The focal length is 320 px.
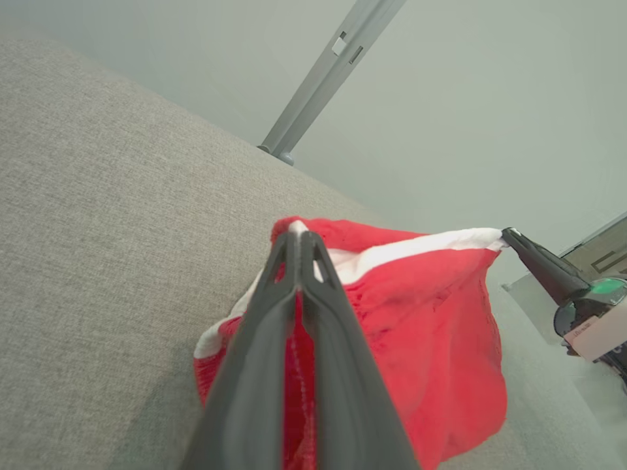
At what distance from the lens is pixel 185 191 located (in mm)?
223

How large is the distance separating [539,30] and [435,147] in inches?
10.81

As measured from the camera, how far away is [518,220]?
948 mm

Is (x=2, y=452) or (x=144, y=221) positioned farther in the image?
(x=144, y=221)

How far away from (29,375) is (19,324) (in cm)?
2.1

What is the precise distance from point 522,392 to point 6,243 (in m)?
0.47

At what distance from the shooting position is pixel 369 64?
59.8 cm

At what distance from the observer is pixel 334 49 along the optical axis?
56.7 cm

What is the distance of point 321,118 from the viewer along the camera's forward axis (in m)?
0.66

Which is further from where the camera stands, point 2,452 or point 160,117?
point 160,117

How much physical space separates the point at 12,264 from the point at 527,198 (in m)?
1.05

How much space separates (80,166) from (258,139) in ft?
1.69

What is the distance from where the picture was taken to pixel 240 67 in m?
0.56

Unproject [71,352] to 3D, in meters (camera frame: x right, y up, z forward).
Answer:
(-0.100, -0.049, 0.123)

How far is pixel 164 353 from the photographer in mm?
147

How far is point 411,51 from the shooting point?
23.29 inches

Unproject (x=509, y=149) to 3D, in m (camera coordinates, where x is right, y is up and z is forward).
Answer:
(0.461, 0.202, 0.775)

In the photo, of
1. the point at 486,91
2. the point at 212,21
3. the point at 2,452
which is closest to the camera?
the point at 2,452

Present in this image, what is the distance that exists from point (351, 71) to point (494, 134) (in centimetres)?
37.5

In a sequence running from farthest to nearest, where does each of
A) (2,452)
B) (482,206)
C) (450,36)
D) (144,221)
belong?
(482,206), (450,36), (144,221), (2,452)

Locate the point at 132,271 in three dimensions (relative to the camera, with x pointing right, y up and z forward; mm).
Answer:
(-94, -19, 161)

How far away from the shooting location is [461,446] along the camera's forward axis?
232 mm

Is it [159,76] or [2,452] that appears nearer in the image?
[2,452]
